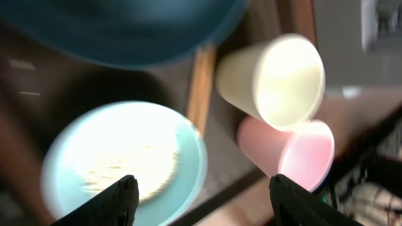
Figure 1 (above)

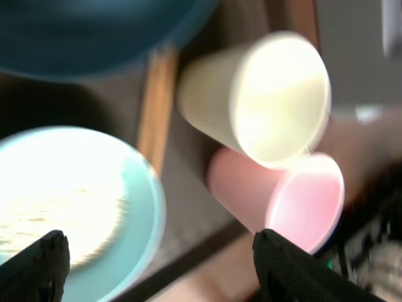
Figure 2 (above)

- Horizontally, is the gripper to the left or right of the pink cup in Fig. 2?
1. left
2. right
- 1
